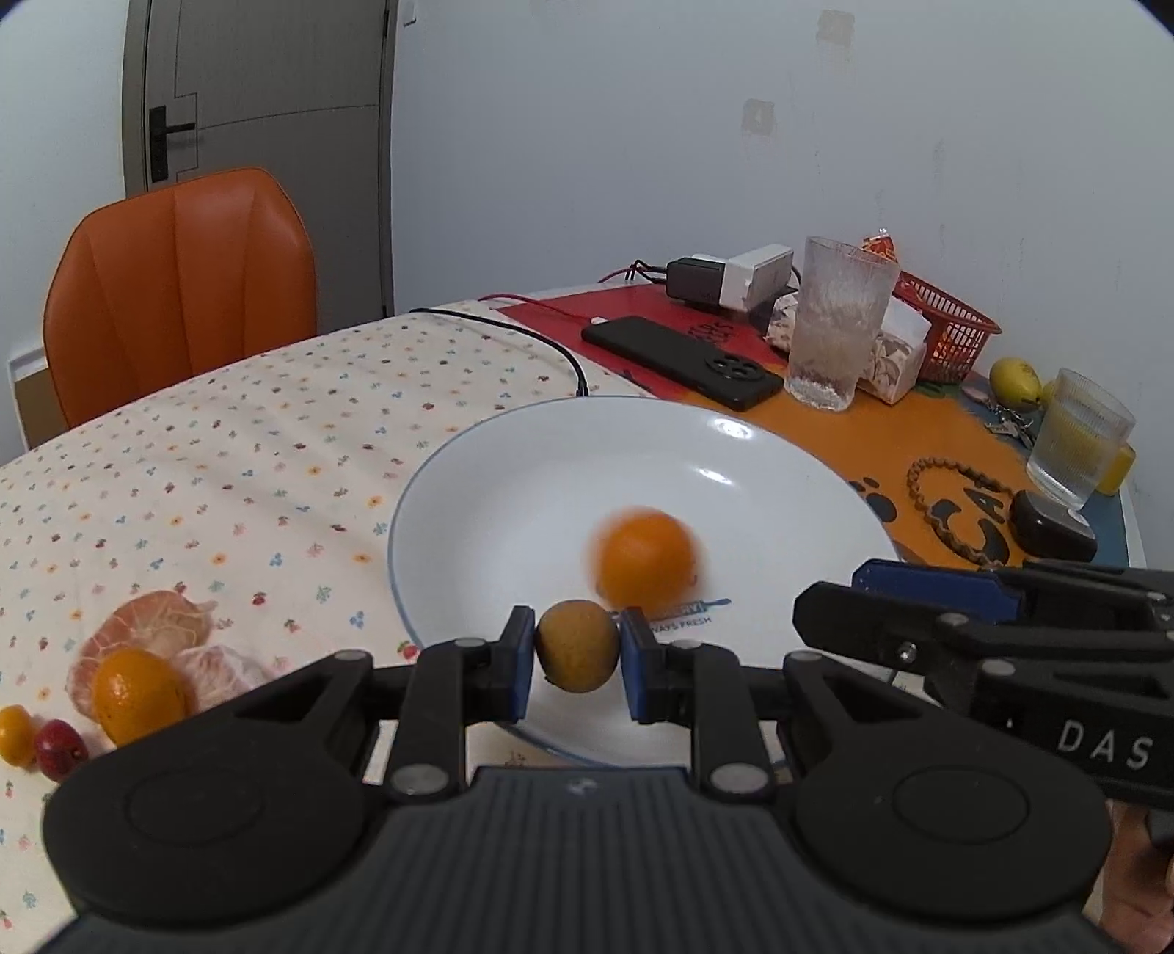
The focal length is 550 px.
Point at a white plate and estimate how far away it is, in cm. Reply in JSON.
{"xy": [513, 478], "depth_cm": 25.0}
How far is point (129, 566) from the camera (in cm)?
20.3
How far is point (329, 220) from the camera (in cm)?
148.5
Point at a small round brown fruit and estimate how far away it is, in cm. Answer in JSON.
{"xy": [577, 644], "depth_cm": 13.8}
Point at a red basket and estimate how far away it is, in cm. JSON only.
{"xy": [950, 323], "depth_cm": 42.8}
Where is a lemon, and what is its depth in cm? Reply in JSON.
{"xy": [1015, 380], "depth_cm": 44.0}
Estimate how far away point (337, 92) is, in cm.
123.9
